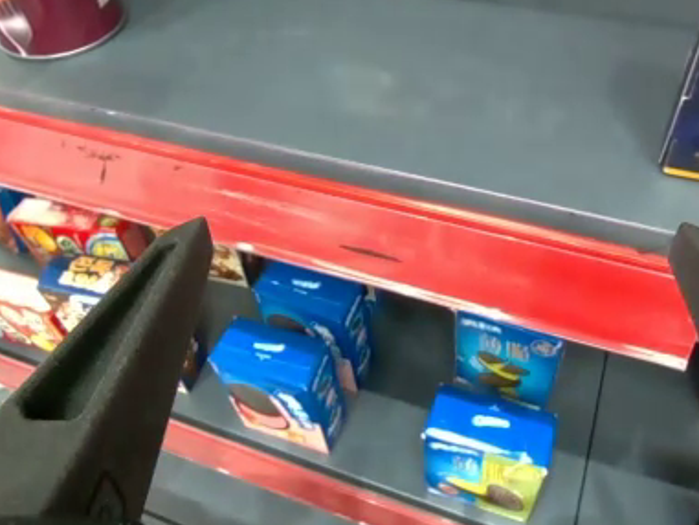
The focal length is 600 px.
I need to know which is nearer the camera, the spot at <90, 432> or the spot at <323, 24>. spot at <90, 432>
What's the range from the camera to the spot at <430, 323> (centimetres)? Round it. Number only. 67
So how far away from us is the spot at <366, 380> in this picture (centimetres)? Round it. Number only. 64
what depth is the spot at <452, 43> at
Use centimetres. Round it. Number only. 29
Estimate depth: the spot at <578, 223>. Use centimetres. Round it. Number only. 21
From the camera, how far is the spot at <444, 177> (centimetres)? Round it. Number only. 23
